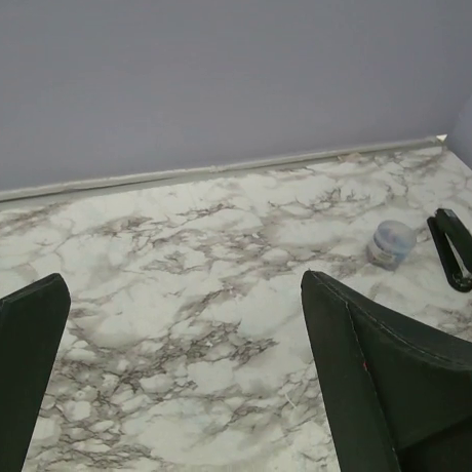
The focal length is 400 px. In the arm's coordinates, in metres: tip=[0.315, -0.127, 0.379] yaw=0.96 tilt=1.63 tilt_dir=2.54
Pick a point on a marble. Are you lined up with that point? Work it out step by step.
Marble: pixel (185, 371)
Going straight down, the gripper lands: below the picture
Offset right in the picture ≈ 0.015 m
Offset up in the picture ≈ 0.124 m
Picture right, in the arm's axes = (cos(yaw), sin(yaw)) = (cos(0.96), sin(0.96)) = (0.574, 0.819)
Picture up, in the arm's axes = (-sin(yaw), cos(yaw)) = (-0.819, 0.574)
Move = offset right * picture right + offset up * picture up = 0.015 * (0.574, 0.819) + 0.124 * (-0.819, 0.574) = (-0.093, 0.083) m
New position = tip + move = (0.315, -0.127) + (-0.093, 0.083) = (0.222, -0.044) m
Distance to move = sqrt((-0.093)^2 + 0.083^2) = 0.125 m
Lined up (within 0.02 m)? 0.125 >= 0.02, so no
